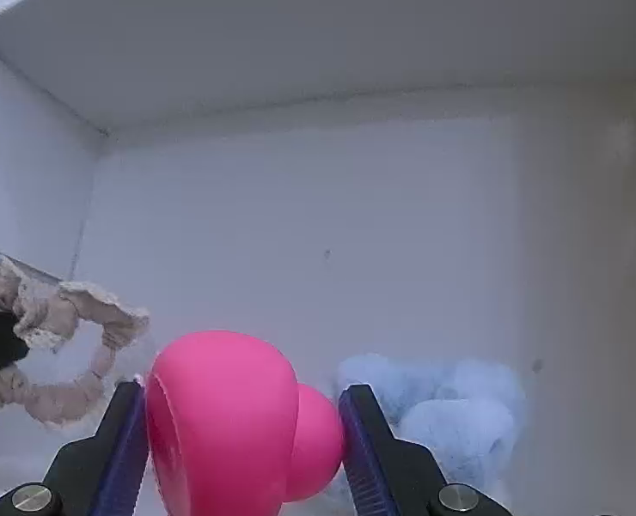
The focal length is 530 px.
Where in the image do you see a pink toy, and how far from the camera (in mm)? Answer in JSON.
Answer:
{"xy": [238, 439], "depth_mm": 87}

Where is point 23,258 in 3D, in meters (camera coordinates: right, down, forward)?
(-0.163, 0.000, 0.262)

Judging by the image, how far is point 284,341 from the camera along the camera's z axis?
0.776 ft

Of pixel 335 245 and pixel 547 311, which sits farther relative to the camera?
pixel 335 245

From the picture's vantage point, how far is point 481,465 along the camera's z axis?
141 millimetres

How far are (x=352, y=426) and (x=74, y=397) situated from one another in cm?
13.8

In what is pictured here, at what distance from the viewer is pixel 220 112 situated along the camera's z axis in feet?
0.964

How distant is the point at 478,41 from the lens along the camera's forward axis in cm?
21.6

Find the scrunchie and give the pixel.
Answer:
[61, 348]

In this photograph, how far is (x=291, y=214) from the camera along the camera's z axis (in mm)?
257

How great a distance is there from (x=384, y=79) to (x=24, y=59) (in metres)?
0.196

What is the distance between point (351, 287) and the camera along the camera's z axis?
0.234m

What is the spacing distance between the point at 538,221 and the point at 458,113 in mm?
66

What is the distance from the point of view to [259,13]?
214 millimetres

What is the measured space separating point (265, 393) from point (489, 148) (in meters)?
0.182

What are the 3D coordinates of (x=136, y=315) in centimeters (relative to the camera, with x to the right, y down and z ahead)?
(-7.1, 2.3, 19.7)

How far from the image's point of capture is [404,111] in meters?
0.254

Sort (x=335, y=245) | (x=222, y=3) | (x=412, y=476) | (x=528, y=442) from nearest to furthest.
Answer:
(x=412, y=476), (x=528, y=442), (x=222, y=3), (x=335, y=245)

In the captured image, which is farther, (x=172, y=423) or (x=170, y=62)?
(x=170, y=62)
